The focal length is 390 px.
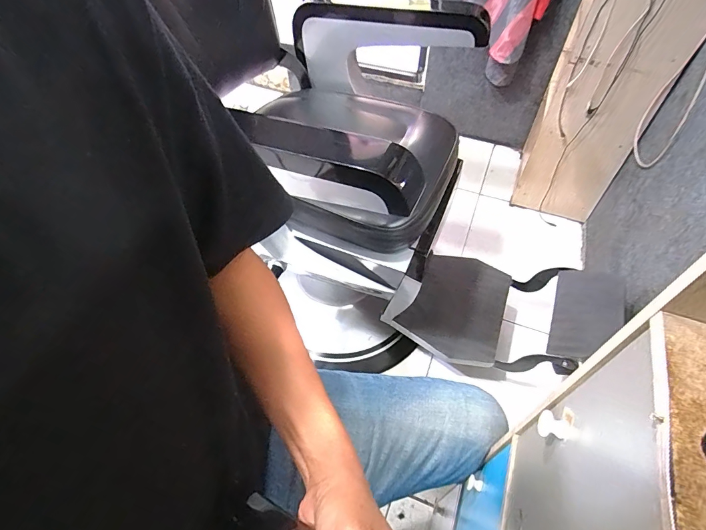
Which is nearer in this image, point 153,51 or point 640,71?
point 153,51

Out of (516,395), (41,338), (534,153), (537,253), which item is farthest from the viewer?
(537,253)

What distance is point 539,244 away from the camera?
149.8cm

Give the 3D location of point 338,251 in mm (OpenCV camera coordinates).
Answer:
(-29, -28, 793)

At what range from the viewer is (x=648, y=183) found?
3.386 ft

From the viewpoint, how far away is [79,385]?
213 millimetres

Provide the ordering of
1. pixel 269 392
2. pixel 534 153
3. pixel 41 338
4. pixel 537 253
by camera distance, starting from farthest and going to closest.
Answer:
pixel 537 253
pixel 534 153
pixel 269 392
pixel 41 338

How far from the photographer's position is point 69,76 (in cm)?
18.3

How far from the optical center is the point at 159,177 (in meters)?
0.23

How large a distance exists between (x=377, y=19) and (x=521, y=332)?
97.6 centimetres

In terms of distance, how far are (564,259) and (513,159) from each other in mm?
575

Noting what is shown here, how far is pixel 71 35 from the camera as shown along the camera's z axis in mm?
181

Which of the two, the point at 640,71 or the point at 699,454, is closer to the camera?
the point at 699,454

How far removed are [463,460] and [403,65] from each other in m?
1.70

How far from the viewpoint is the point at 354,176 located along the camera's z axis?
1.686 feet

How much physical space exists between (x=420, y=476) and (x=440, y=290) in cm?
67.0

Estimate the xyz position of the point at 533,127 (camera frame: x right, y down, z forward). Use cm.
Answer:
(78.7, -59.8, 169.2)

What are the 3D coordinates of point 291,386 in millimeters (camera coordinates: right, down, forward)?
(-54, 108, 345)

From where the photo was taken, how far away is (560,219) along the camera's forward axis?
1.50 m

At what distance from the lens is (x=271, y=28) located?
34.66 inches

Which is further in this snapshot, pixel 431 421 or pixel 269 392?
pixel 431 421

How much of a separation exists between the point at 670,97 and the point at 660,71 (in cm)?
7.4

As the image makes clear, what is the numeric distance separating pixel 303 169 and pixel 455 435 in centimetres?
42.9
